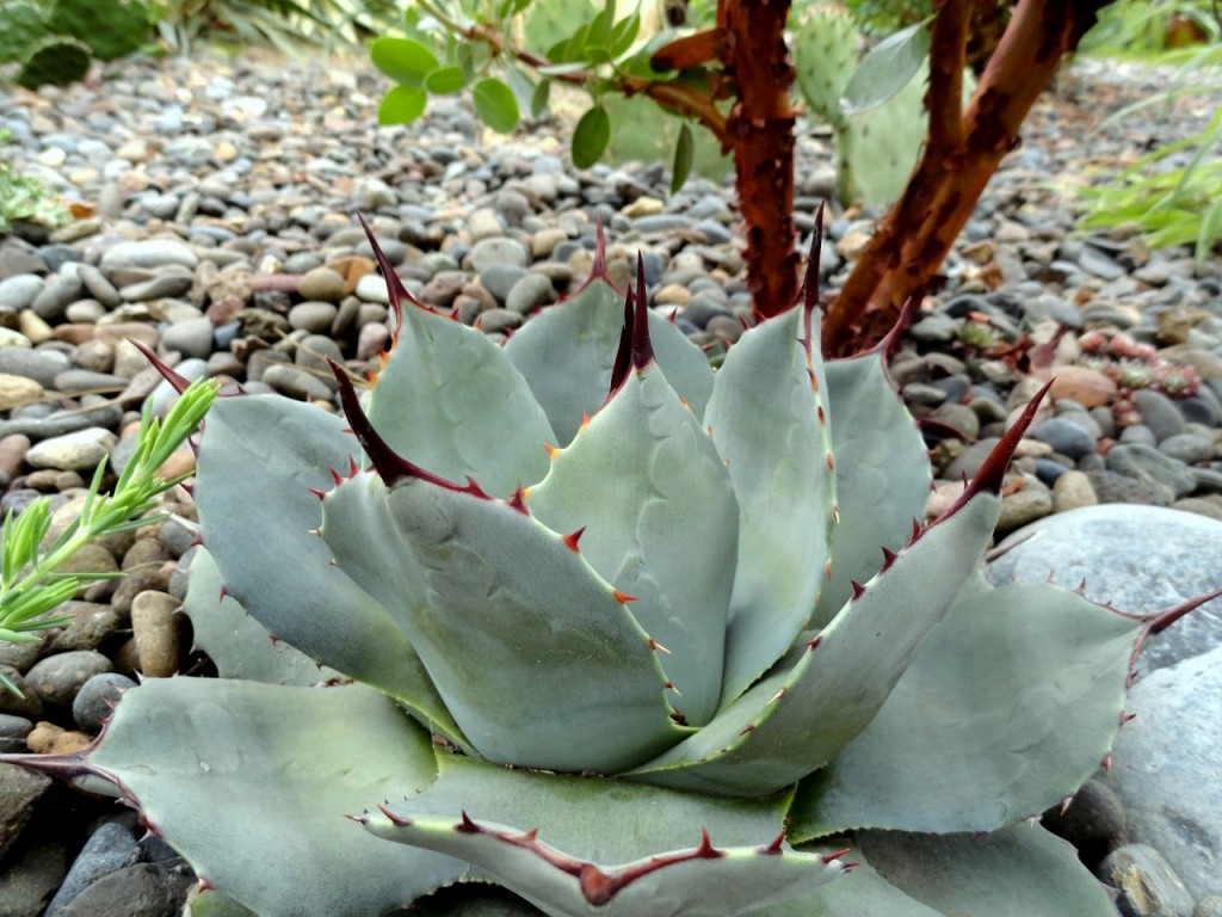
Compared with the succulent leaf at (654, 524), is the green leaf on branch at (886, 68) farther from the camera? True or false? true
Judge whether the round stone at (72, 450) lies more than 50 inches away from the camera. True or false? false
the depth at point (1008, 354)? 29.8 inches
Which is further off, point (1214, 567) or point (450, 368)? point (1214, 567)
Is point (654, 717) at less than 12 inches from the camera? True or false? false
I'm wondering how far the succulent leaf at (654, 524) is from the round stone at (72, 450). 13.5 inches
